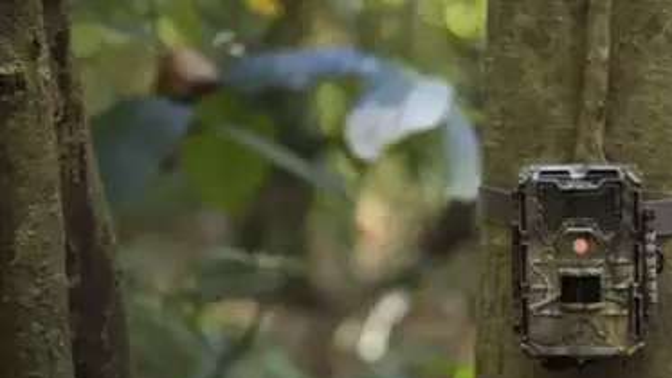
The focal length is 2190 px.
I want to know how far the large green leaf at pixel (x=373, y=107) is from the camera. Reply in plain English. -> Estimated at 7.0 feet.
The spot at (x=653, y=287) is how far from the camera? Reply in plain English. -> 4.7 feet, roughly.
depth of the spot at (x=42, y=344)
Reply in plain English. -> Depth: 4.4 feet.
